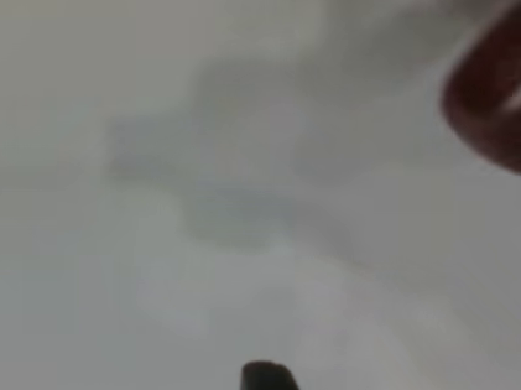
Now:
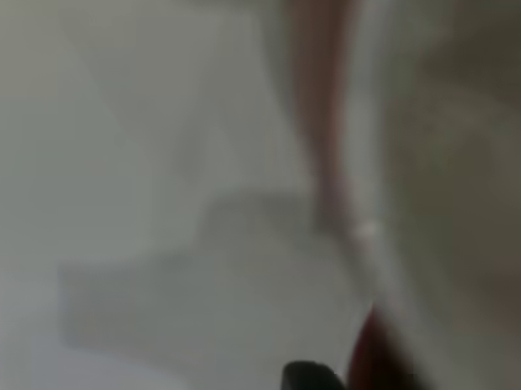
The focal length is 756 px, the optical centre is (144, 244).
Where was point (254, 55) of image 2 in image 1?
out of view
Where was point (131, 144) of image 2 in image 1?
out of view
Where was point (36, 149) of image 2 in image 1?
out of view
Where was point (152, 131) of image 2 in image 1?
out of view
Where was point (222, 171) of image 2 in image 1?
out of view
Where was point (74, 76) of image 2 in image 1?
out of view
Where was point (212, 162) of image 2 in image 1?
out of view
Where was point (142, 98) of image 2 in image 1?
out of view
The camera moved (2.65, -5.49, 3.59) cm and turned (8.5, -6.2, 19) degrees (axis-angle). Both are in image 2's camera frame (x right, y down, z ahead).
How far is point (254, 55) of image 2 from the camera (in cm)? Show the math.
Same point in image 1: out of view, so can't triangulate
Depth by eye ~ 17.5 cm
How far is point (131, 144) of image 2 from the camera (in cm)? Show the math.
Same point in image 1: out of view, so can't triangulate
Depth by eye ~ 19.0 cm
